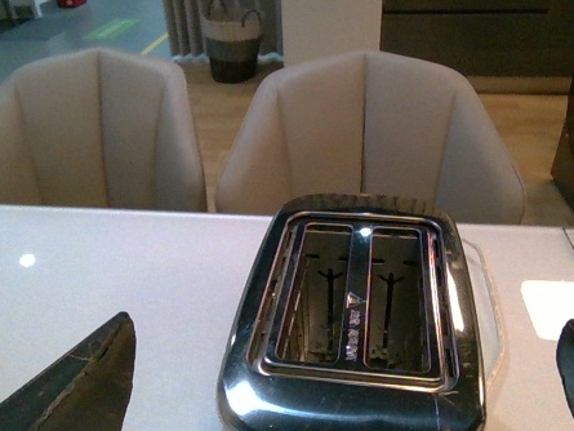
Lining my fingers up with the toaster at (355,342) takes a sideways move of 23 millimeters right.
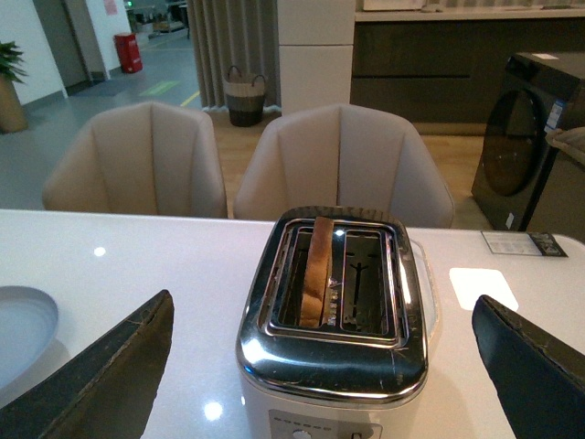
Lining my fingers up with the toaster at (333,361) takes a sideways move of 22 millimeters right.
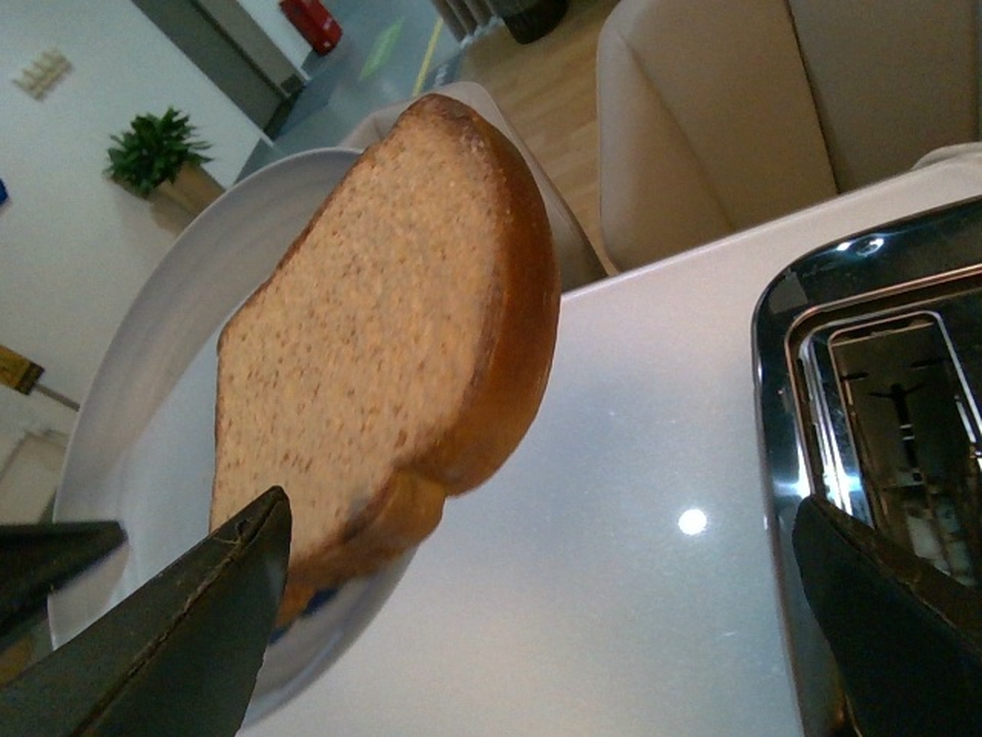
Lining my fingers up with the plate at (140,399) takes a sideways move of 163 millimeters left.
